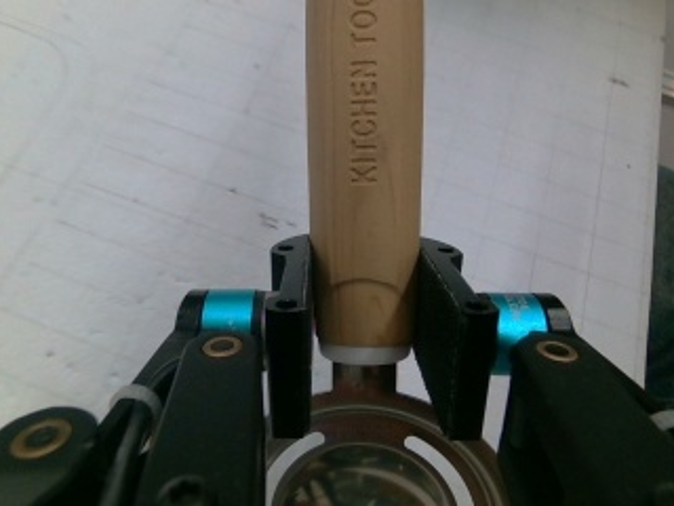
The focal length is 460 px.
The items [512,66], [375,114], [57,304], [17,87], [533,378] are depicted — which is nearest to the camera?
[533,378]

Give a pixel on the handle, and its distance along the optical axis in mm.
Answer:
(367,159), 88 mm

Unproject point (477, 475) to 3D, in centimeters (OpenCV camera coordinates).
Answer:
(2.6, 4.1, 8.6)

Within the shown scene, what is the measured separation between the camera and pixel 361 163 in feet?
0.290

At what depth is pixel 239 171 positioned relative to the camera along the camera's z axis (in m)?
0.198

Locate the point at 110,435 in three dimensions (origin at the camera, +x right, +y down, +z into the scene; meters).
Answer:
(-0.030, 0.024, 0.059)

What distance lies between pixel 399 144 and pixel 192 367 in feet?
0.183

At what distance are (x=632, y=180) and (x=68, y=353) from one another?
0.255 metres

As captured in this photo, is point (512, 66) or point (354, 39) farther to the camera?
point (512, 66)

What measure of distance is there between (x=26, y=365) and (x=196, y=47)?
0.161 m

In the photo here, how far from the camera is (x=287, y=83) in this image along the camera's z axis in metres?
0.220

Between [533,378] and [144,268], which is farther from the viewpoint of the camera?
[144,268]

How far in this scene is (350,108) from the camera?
87 mm

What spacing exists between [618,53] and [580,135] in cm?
6.5

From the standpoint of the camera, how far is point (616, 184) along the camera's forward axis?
219 mm

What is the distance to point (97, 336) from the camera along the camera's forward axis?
0.166 m

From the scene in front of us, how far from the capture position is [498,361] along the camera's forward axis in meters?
0.080

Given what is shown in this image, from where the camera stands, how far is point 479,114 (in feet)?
0.739
